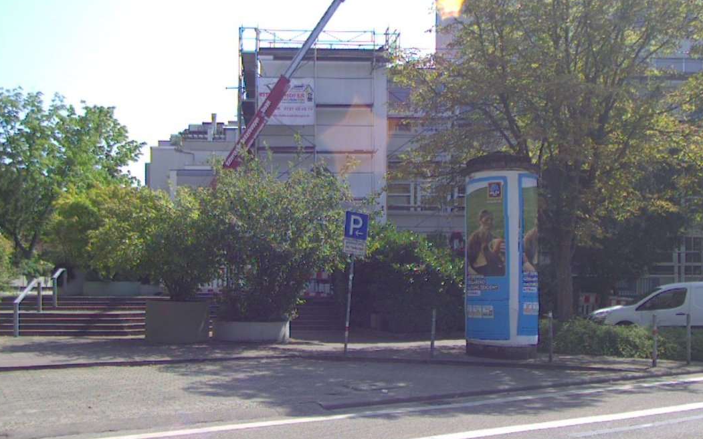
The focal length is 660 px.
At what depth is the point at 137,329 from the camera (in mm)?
17738

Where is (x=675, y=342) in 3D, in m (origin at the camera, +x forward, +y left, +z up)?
(15.54, -7.37, -2.73)

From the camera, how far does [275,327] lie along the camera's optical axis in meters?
17.0

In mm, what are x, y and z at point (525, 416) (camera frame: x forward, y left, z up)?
(8238, -2154, -2370)

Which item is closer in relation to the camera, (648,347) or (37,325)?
(648,347)

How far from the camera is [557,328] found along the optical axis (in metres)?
16.4

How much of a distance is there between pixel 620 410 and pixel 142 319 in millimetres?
13918

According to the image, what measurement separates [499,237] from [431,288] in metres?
5.54

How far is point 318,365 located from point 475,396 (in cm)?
376

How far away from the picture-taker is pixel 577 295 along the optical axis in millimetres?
24916

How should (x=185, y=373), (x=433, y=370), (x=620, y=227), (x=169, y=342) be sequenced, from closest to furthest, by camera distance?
(x=185, y=373), (x=433, y=370), (x=169, y=342), (x=620, y=227)

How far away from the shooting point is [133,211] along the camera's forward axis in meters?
15.6

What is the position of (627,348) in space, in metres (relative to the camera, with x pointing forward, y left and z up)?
(15.50, -6.30, -2.87)

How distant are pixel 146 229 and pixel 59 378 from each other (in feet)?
19.6

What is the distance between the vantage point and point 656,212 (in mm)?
22994

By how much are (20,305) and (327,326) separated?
970cm

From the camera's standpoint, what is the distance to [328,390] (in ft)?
33.0

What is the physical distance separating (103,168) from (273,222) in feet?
100

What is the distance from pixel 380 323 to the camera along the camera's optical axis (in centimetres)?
2084

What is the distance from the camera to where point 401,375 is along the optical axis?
11.7 meters

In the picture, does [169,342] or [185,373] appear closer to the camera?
[185,373]

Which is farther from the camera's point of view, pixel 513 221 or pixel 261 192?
pixel 261 192

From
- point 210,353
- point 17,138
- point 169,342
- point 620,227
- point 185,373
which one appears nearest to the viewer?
point 185,373
